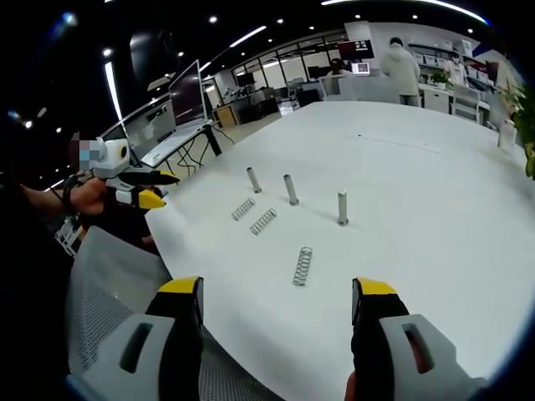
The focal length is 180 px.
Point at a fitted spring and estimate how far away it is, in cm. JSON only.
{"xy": [270, 215], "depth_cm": 31.7}
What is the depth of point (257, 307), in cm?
19.2
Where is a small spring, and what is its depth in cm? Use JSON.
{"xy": [244, 208], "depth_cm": 35.4}
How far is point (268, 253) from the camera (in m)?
0.253
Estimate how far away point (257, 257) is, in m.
0.253
